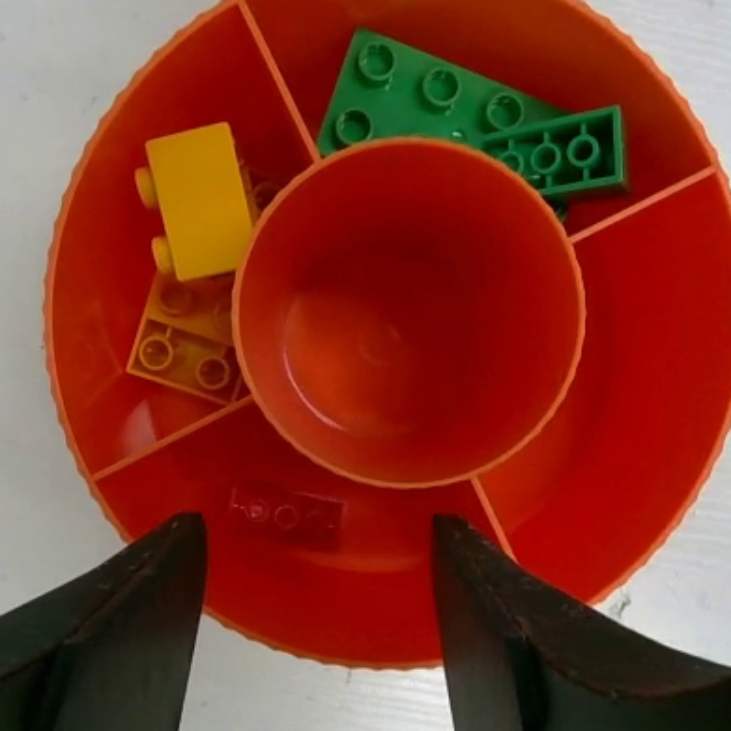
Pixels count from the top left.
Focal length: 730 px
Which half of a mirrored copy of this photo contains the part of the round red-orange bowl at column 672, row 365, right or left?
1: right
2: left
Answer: 2
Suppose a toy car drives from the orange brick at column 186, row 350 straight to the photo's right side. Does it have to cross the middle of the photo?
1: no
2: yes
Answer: 2
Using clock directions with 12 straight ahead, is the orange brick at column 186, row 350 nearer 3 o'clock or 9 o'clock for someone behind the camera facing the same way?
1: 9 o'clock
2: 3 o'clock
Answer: 1
